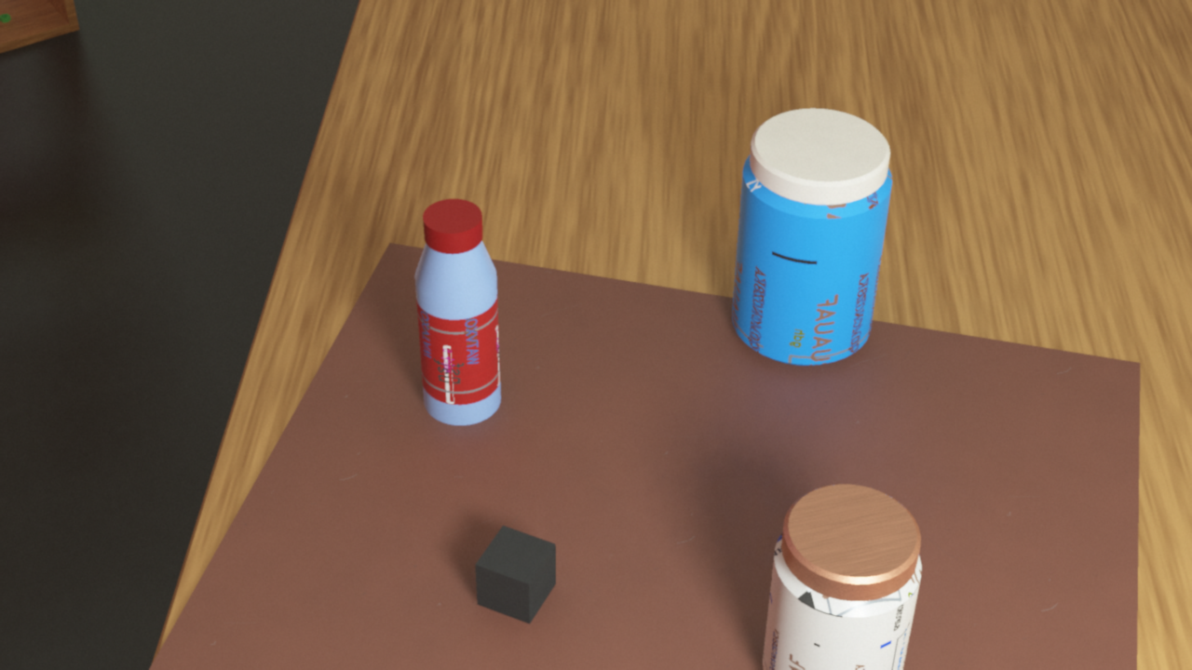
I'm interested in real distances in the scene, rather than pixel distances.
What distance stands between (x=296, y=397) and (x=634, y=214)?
0.846 ft

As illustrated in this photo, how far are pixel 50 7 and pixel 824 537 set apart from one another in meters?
2.006

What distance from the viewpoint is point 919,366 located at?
3.227 ft

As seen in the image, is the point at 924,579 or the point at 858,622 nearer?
the point at 858,622

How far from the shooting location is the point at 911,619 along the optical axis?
76.7 centimetres

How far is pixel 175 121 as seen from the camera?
2268 mm

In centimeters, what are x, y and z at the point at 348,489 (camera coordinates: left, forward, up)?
(12.9, 90.4, -8.0)

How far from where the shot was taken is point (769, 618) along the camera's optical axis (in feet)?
2.569

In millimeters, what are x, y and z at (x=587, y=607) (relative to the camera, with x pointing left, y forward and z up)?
(4, 844, -132)

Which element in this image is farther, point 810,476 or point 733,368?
point 733,368

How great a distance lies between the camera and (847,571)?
0.732 m

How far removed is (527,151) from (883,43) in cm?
29.1

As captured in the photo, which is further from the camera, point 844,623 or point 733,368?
point 733,368

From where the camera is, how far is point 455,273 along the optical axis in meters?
0.881

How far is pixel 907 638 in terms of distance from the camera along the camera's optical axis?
2.543 ft

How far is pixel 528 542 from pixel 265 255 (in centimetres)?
127.8

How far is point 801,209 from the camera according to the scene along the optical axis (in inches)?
35.86
